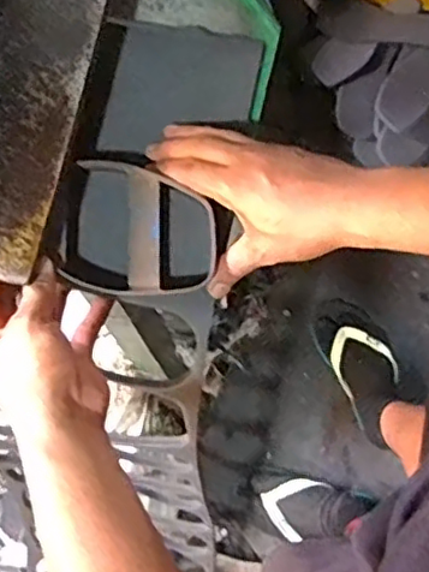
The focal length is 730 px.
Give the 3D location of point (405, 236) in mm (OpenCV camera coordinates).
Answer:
(119, -32, 454)

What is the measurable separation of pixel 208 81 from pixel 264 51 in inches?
2.09

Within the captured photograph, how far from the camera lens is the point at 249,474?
4.221 feet

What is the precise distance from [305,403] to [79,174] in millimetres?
870

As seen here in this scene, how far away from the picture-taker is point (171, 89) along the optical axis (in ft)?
1.906

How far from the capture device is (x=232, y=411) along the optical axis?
4.283ft

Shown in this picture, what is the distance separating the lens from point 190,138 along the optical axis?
534mm

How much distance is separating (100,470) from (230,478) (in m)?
0.862

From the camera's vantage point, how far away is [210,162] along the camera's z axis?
510 millimetres

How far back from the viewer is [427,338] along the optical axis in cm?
132.4

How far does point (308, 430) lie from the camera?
1.316m

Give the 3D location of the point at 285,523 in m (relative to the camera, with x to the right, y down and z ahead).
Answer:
(0.117, 0.390, 1.259)

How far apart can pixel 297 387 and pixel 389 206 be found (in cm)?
90.3

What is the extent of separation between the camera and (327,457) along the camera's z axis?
1306 millimetres

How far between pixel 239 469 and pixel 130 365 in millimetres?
365

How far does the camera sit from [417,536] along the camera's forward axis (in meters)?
0.410

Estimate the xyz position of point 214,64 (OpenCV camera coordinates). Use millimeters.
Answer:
(0, -183, 581)
